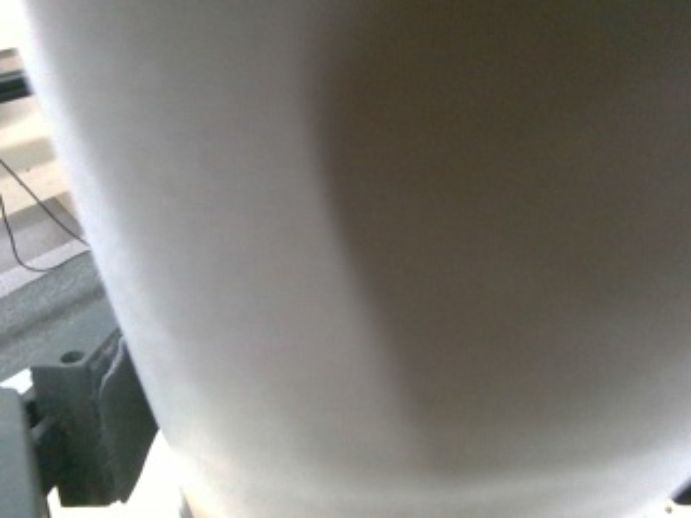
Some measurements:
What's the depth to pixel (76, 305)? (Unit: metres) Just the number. 1.3
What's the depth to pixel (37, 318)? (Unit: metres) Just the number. 1.3
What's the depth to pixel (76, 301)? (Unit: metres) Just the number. 1.3
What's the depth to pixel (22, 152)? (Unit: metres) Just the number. 1.2
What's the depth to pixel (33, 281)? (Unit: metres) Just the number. 1.4
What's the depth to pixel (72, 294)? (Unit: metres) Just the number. 1.4
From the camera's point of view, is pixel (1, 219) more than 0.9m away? Yes.
